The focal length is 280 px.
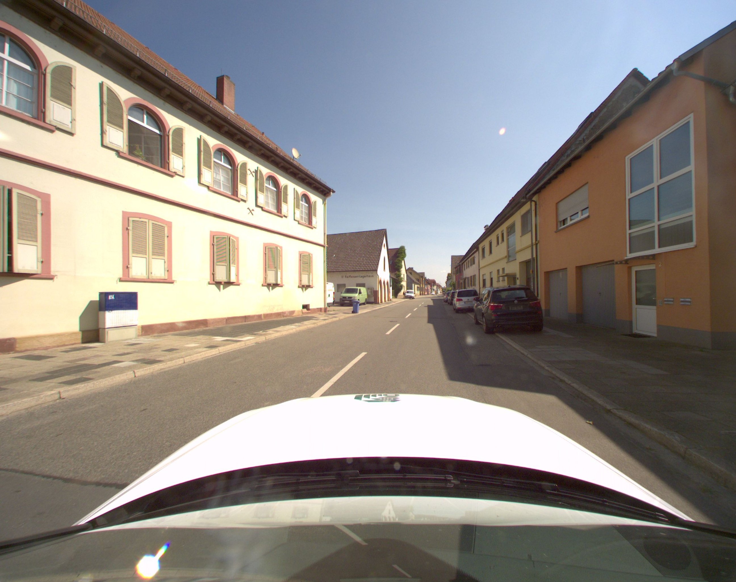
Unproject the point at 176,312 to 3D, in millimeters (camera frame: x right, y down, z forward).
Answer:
(-6930, 803, 9708)

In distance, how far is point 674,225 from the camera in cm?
704

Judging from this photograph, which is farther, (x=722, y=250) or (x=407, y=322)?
(x=407, y=322)

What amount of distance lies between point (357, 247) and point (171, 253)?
27.5m

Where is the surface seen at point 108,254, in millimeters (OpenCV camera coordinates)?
(-7654, -994, 7960)

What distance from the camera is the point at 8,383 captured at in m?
4.29

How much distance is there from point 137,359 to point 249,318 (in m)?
6.98

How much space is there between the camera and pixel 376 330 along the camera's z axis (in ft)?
35.7

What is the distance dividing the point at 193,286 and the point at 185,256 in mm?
1141

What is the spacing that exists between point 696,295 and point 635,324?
2219 millimetres

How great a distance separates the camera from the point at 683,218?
6.74 metres

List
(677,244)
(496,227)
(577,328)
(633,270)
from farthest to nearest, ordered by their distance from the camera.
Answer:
(496,227) > (577,328) > (633,270) > (677,244)

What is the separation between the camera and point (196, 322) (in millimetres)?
10355

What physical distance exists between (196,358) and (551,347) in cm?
865

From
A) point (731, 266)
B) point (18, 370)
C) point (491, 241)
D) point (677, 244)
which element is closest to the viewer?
point (18, 370)

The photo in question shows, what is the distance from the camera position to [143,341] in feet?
25.7

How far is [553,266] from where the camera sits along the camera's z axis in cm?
1338

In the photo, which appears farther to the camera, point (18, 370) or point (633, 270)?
point (633, 270)

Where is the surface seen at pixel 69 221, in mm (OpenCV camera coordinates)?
(-7944, -1763, 7213)

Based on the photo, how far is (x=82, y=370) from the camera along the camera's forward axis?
497 cm

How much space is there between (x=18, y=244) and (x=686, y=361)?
14287 mm

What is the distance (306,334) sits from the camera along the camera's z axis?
9.99 metres

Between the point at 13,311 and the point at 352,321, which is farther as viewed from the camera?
the point at 352,321
